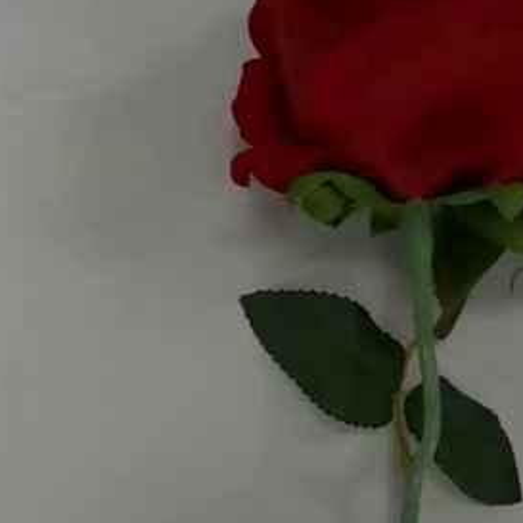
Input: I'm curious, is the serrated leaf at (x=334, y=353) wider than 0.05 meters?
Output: No.
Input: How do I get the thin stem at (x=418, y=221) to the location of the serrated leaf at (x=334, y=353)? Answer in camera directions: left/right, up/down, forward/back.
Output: Left: 0.018 meters, down: 0.035 meters, forward: 0.030 meters.
